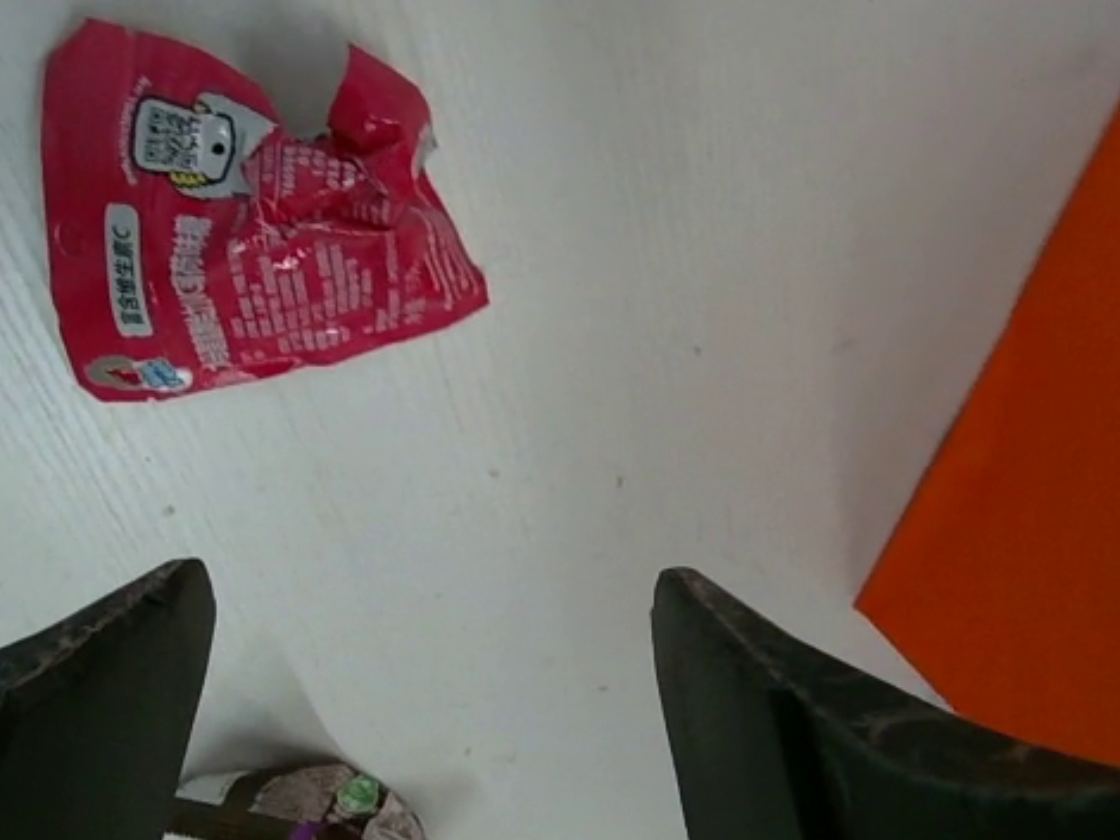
how wide is the red crisp bag at <227, 251>, more than 2 inches? Return a boolean.
Answer:
true
distance from camera to the red crisp bag at <227, 251>? In inches, please. Just the number.
Answer:
7.6
